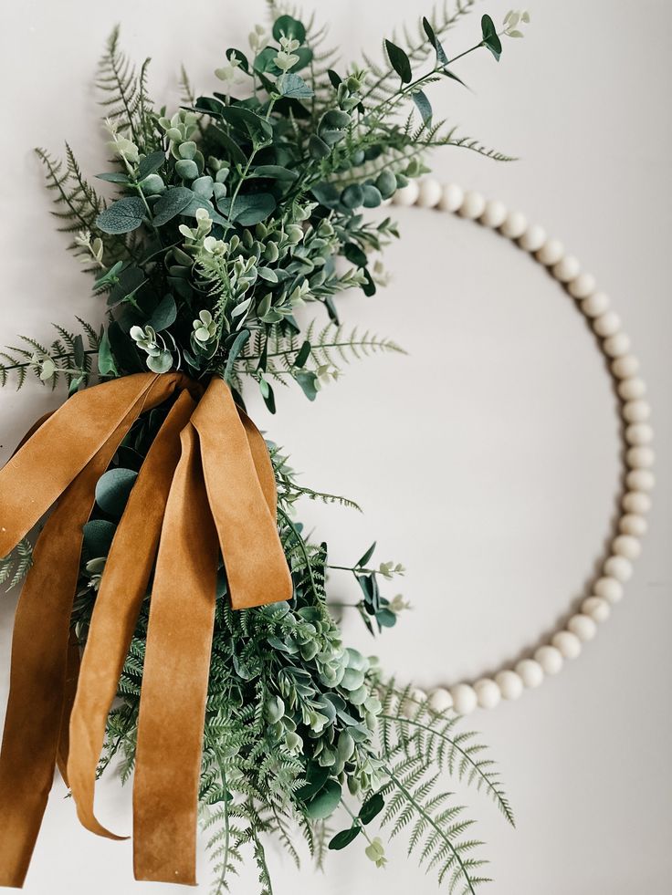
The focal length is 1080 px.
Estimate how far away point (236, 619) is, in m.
0.629
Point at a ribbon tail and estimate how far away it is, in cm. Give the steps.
Pixel: (177, 680)
Endpoints: (162, 880), (192, 428)
Apparent span = √((192 - 162)² + (880 - 428)²) = 453 px
Real span ≈ 24.1 cm
Depth = focal length · real span / apparent span = 1080 · 24.1 / 453 = 57.5 cm
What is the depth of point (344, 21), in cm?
71.8
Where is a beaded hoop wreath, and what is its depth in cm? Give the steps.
Pixel: (634, 448)
Endpoints: (542, 229), (572, 656)
Apparent span = √((572 - 542)² + (656 - 229)²) = 428 px
Real span ≈ 30.4 cm
Depth = focal length · real span / apparent span = 1080 · 30.4 / 428 = 76.7 cm
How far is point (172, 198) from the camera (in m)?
0.607
